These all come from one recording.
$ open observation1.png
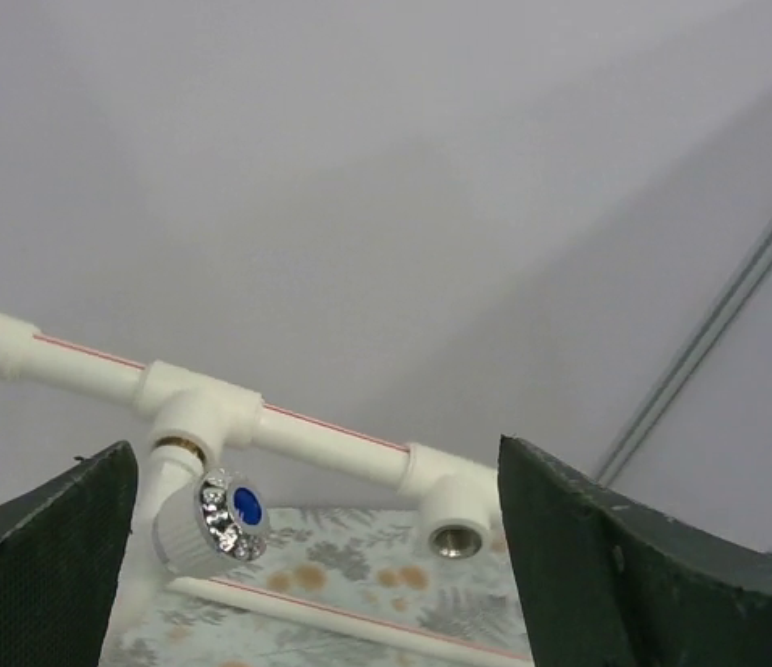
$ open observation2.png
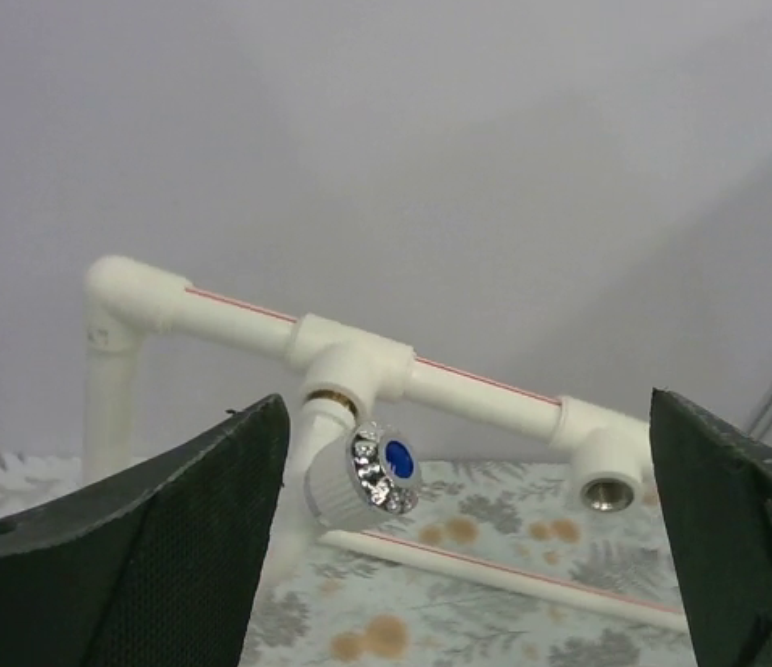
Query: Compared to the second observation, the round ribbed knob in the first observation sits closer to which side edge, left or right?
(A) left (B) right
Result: A
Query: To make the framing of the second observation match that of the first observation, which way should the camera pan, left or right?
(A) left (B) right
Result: B
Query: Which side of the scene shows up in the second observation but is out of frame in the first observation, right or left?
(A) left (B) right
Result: A
